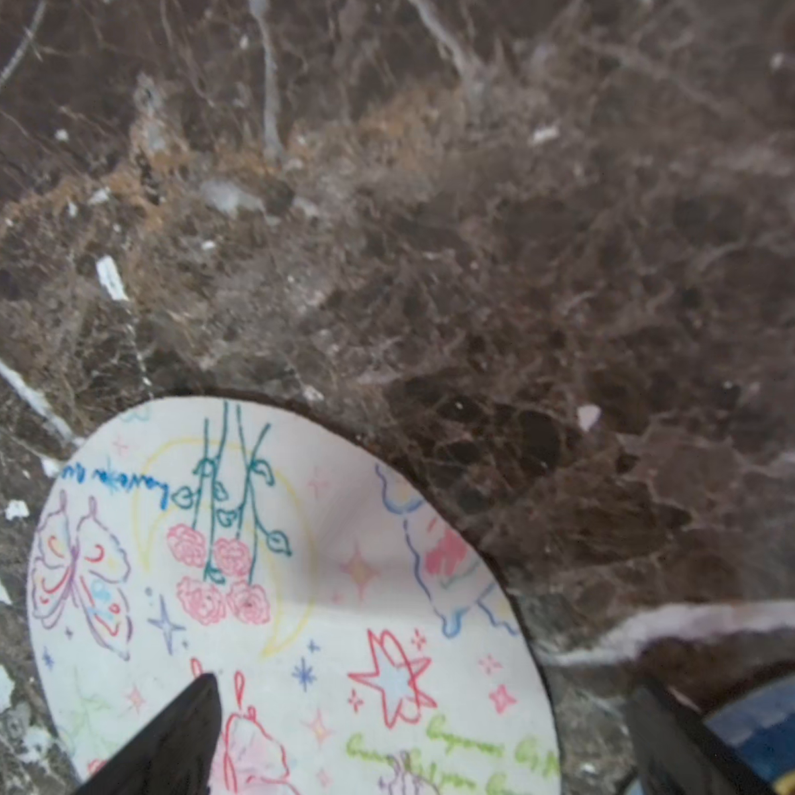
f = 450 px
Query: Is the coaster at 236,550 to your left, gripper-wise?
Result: yes
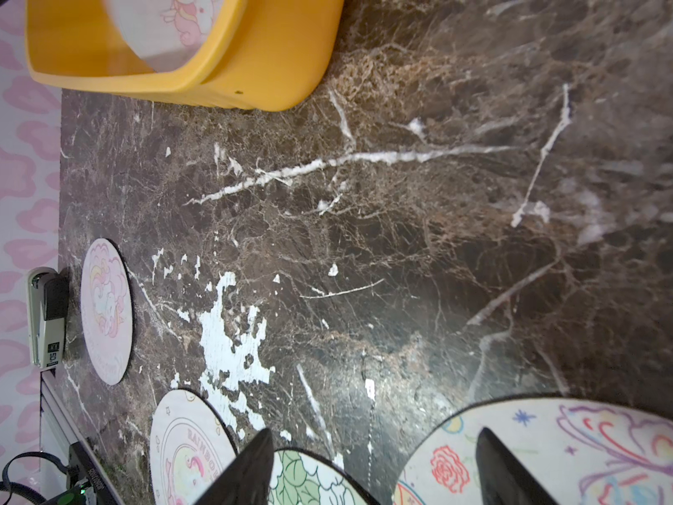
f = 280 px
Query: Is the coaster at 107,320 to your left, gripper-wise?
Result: yes
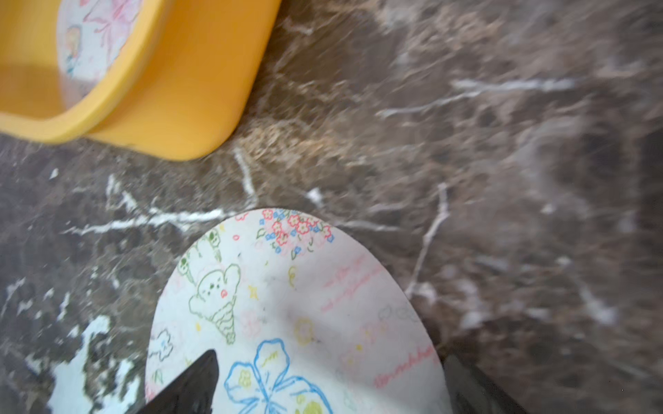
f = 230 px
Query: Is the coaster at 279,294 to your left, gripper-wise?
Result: yes
